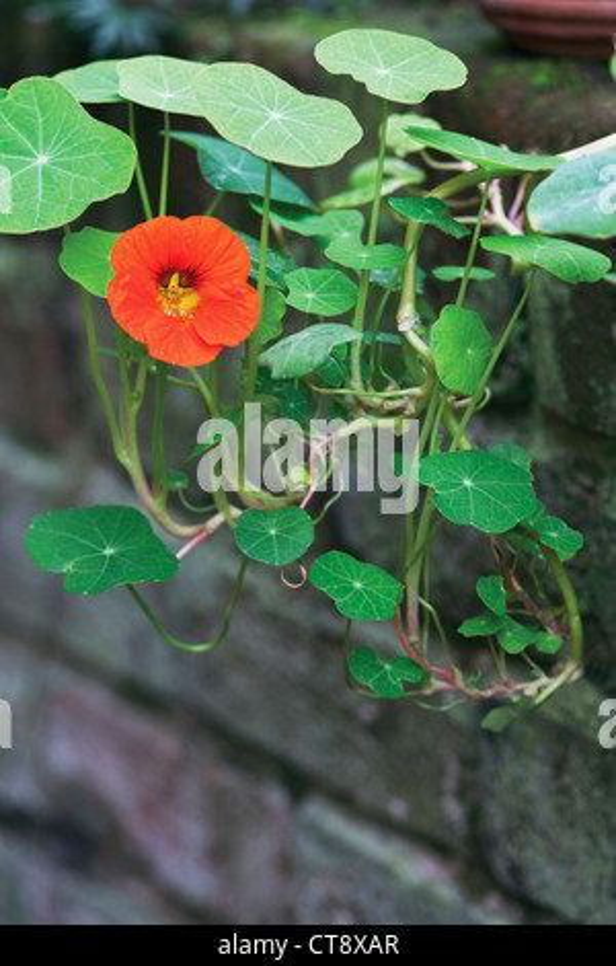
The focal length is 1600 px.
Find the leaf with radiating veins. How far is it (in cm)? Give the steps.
Location: (99, 547)
Endpoints: (25, 537), (177, 560)
Size in the image = sqrt((177 - 25)^2 + (560 - 537)^2) = 154 px
Physical size: about 5.8 cm
Distance from the camera = focal length * physical size / size in the image = 1600 * 5.8 / 154 = 60.3 cm
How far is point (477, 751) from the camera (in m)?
0.80
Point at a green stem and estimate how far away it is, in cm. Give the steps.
Location: (370, 243)
Endpoints: (354, 383), (387, 101)
Size in the image = sqrt((387 - 354)^2 + (383 - 101)^2) = 284 px
Physical size: about 10.2 cm
Distance from the camera = focal length * physical size / size in the image = 1600 * 10.2 / 284 = 57.5 cm
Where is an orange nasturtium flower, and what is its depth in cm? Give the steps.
Location: (183, 288)
Endpoints: (124, 233), (239, 342)
Size in the image = sqrt((239 - 124)^2 + (342 - 233)^2) = 158 px
Physical size: about 5.3 cm
Distance from the camera = focal length * physical size / size in the image = 1600 * 5.3 / 158 = 53.7 cm
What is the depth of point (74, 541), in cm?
60.4
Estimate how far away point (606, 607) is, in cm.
68.4
